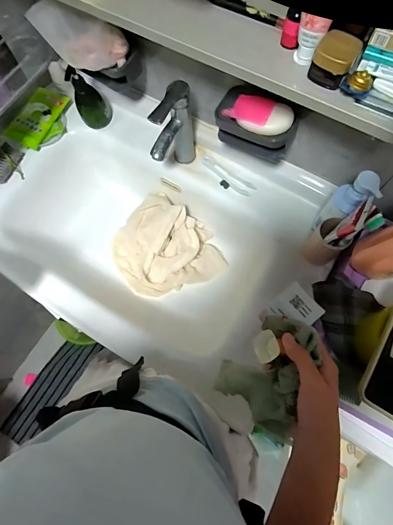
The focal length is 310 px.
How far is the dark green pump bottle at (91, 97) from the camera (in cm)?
65.9
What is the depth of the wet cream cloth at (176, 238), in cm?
72.0
